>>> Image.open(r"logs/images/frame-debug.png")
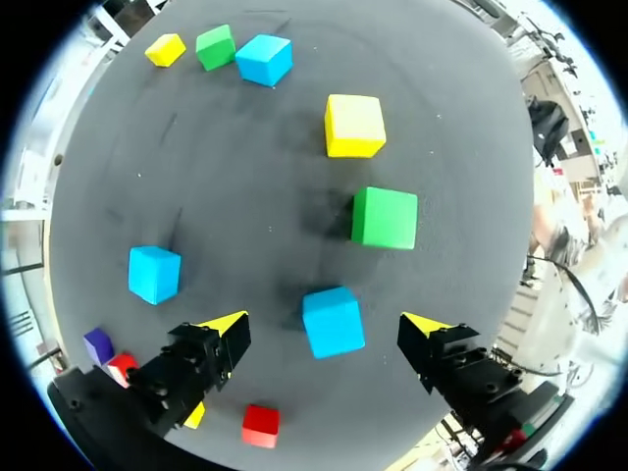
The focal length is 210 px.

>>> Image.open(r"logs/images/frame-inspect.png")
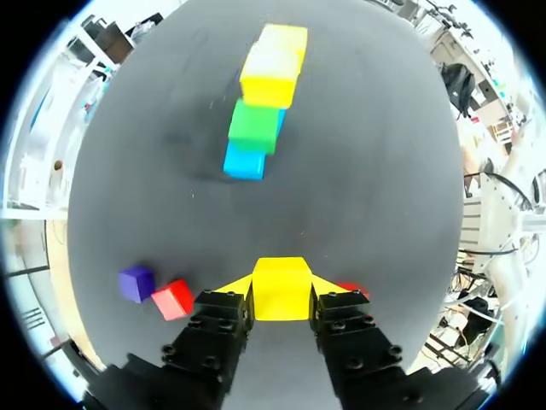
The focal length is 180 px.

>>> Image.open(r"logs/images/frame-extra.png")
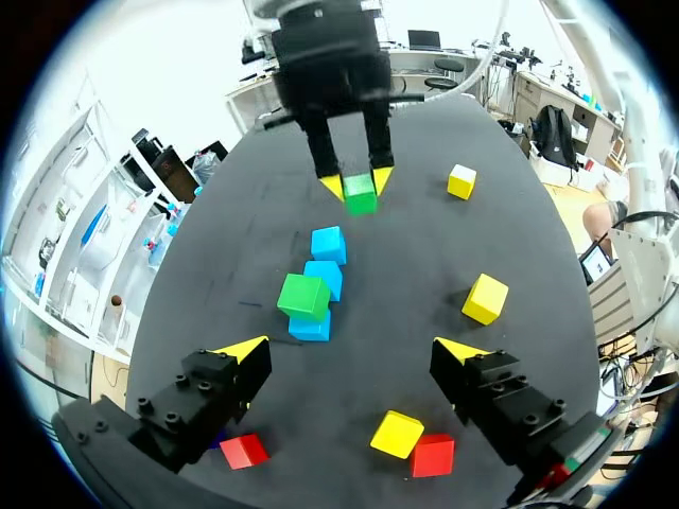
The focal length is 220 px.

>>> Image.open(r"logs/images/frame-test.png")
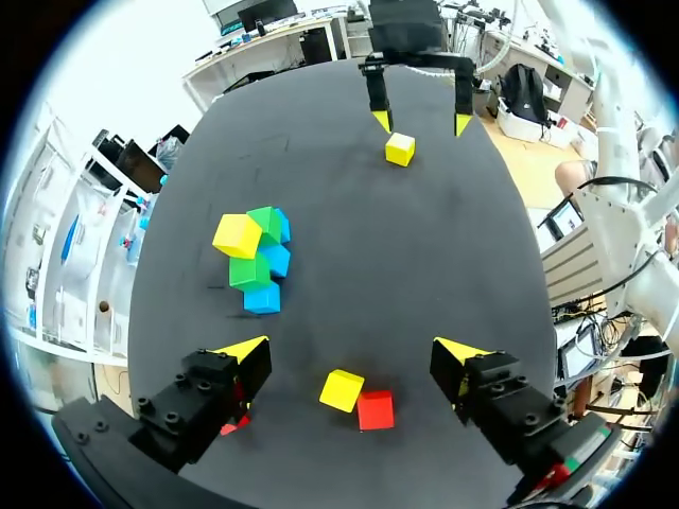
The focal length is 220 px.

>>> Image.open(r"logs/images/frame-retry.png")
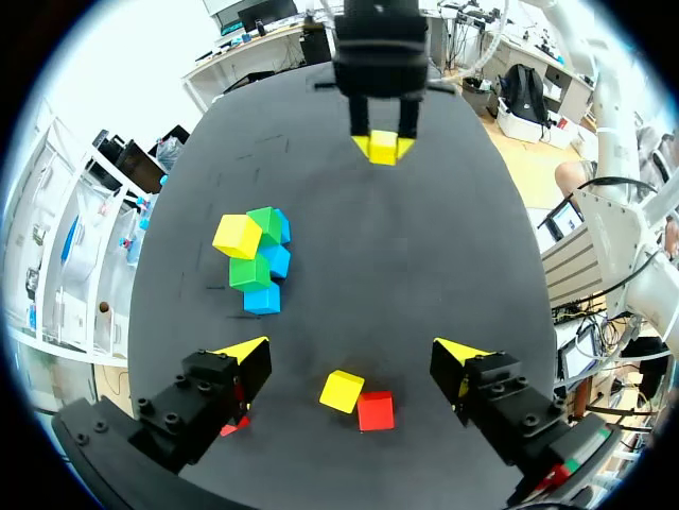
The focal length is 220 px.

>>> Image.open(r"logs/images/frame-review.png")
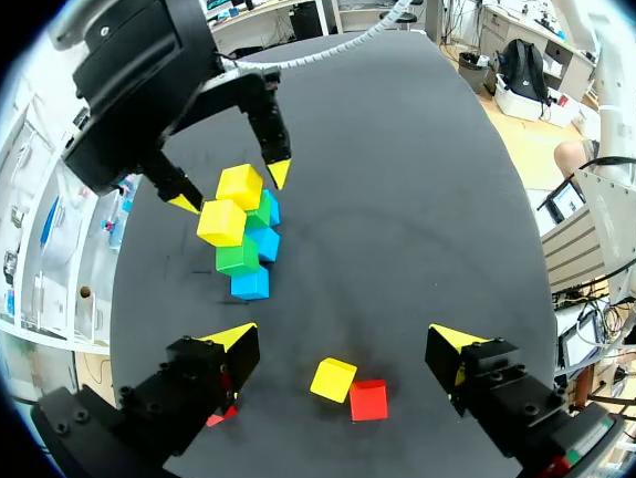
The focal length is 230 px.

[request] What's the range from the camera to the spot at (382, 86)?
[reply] 32.4 centimetres
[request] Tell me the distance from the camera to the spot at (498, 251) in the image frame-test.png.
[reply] 21.9 centimetres
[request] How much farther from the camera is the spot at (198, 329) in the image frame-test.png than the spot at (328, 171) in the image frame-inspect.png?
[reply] 6.9 centimetres
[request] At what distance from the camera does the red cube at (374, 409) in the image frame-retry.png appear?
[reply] 15.9 centimetres
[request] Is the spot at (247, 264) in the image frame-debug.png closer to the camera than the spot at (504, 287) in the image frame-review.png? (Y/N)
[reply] Y
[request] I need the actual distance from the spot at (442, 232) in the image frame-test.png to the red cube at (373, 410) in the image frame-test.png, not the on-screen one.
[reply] 19.6 centimetres
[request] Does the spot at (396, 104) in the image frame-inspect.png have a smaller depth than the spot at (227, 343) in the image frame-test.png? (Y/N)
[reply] Y
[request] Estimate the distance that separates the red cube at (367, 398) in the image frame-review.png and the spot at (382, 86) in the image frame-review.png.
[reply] 43.1 centimetres
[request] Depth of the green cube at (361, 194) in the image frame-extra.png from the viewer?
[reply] 20.9 centimetres
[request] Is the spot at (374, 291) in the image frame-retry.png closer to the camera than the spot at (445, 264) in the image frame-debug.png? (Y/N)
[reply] N
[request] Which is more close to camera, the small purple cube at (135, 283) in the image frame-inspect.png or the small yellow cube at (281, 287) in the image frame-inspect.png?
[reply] the small yellow cube
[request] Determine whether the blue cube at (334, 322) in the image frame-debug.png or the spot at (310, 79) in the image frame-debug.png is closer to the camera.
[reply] the blue cube at (334, 322) in the image frame-debug.png
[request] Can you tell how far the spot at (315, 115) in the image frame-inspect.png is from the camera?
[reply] 17.0 centimetres
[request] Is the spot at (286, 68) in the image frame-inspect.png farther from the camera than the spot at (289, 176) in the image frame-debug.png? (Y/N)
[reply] N
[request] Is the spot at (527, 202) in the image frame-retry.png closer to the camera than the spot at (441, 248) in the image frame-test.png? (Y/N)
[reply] N
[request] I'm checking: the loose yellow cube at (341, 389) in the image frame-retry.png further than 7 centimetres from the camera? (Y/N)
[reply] Y
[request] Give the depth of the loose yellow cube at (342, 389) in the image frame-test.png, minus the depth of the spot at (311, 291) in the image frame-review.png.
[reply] -6.0 centimetres
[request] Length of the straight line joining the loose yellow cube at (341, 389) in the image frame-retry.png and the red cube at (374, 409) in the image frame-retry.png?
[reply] 3.4 centimetres
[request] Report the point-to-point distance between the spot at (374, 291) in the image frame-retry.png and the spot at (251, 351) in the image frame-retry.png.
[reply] 15.6 centimetres
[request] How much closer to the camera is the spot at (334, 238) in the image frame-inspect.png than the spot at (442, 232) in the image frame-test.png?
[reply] 7.0 centimetres
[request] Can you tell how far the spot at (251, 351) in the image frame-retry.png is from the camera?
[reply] 8.6 centimetres
